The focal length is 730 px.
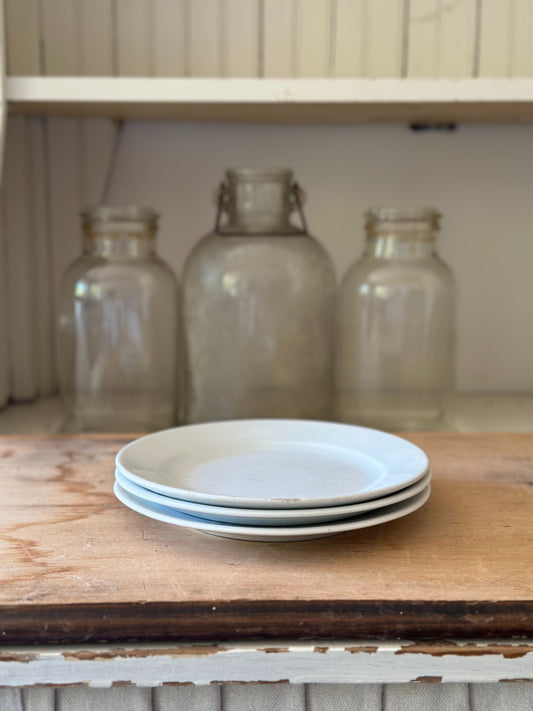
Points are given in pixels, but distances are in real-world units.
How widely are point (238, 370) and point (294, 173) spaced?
42 centimetres

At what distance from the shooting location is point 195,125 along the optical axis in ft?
4.14

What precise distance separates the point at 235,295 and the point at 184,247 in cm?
28

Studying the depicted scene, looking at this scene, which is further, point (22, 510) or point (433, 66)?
point (433, 66)

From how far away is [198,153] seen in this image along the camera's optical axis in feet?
4.16

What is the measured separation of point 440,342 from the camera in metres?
1.11

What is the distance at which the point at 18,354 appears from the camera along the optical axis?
125 centimetres

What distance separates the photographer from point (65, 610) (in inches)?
19.8

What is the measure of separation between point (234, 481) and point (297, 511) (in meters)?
0.15

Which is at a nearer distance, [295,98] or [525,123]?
[295,98]

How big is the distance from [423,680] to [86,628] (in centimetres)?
24

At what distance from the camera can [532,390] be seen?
1344 mm

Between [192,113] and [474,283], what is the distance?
0.58 m

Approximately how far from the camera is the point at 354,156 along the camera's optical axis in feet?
4.18

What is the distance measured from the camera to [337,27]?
1158 millimetres

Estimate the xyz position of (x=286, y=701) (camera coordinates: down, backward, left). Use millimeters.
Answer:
(249, -522, -14)

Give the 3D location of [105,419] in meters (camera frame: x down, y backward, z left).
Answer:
(0.10, -1.08, 0.24)

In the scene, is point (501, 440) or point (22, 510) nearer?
point (22, 510)

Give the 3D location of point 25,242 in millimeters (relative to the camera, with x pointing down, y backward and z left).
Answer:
(-189, -1213, 402)

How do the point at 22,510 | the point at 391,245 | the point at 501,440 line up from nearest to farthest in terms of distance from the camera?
1. the point at 22,510
2. the point at 501,440
3. the point at 391,245

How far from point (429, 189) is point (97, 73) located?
0.59 m

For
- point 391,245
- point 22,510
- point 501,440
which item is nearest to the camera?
point 22,510

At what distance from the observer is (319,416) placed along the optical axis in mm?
1094
